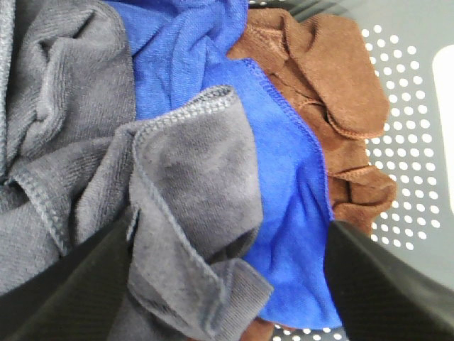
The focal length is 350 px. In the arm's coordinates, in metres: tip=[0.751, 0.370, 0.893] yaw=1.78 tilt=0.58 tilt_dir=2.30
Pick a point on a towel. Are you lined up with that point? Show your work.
Towel: pixel (184, 177)
Spot straight below the gripper: (161, 208)
Gap right in the image ≈ 0.013 m
Gap up in the image ≈ 0.015 m
Image right, in the arm's axes = (cos(yaw), sin(yaw)) = (cos(1.78), sin(1.78)) = (-0.208, 0.978)
Image up, in the arm's axes = (-sin(yaw), cos(yaw)) = (-0.978, -0.208)
Move = gap right × image right + gap up × image up = 0.013 × (-0.208, 0.978) + 0.015 × (-0.978, -0.208) = (-0.017, 0.010) m
New position = tip + move = (0.751, 0.370) + (-0.017, 0.010) = (0.734, 0.380) m
Length of the move = √((-0.017)² + 0.010²) = 0.01972 m
Lined up (within 0.02 m)? 0.01972 < 0.02, so yes
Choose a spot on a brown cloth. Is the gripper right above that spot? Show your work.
Brown cloth: pixel (326, 77)
Spot straight below the gripper: (161, 208)
Gap right in the image ≈ 0.133 m
Gap up in the image ≈ 0.076 m
Image right, in the arm's axes = (cos(yaw), sin(yaw)) = (cos(1.78), sin(1.78)) = (-0.208, 0.978)
Image up, in the arm's axes = (-sin(yaw), cos(yaw)) = (-0.978, -0.208)
Move = gap right × image right + gap up × image up = 0.133 × (-0.208, 0.978) + 0.076 × (-0.978, -0.208) = (-0.102, 0.114) m
New position = tip + move = (0.751, 0.370) + (-0.102, 0.114) = (0.649, 0.484) m
Length of the move = √((-0.102)² + 0.114²) = 0.153 m
Lined up (within 0.02 m)? 0.153 ≥ 0.02, so no
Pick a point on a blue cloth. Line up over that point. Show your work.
Blue cloth: pixel (284, 177)
Spot straight below the gripper: (161, 208)
Gap right in the image ≈ 0.112 m
Gap up in the image ≈ 0.003 m
Image right, in the arm's axes = (cos(yaw), sin(yaw)) = (cos(1.78), sin(1.78)) = (-0.208, 0.978)
Image up, in the arm's axes = (-sin(yaw), cos(yaw)) = (-0.978, -0.208)
Move = gap right × image right + gap up × image up = 0.112 × (-0.208, 0.978) + 0.003 × (-0.978, -0.208) = (-0.026, 0.109) m
New position = tip + move = (0.751, 0.370) + (-0.026, 0.109) = (0.725, 0.479) m
Length of the move = √((-0.026)² + 0.109²) = 0.112 m
Already lined up (within 0.02 m)? 0.112 ≥ 0.02, so no
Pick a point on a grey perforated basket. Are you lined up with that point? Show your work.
Grey perforated basket: pixel (412, 70)
Spot straight below the gripper: (161, 208)
Gap right in the image ≈ 0.176 m
Gap up in the image ≈ 0.080 m
Image right, in the arm's axes = (cos(yaw), sin(yaw)) = (cos(1.78), sin(1.78)) = (-0.208, 0.978)
Image up, in the arm's axes = (-sin(yaw), cos(yaw)) = (-0.978, -0.208)
Move = gap right × image right + gap up × image up = 0.176 × (-0.208, 0.978) + 0.080 × (-0.978, -0.208) = (-0.115, 0.155) m
New position = tip + move = (0.751, 0.370) + (-0.115, 0.155) = (0.636, 0.525) m
Length of the move = √((-0.115)² + 0.155²) = 0.193 m
Lined up (within 0.02 m)? 0.193 ≥ 0.02, so no
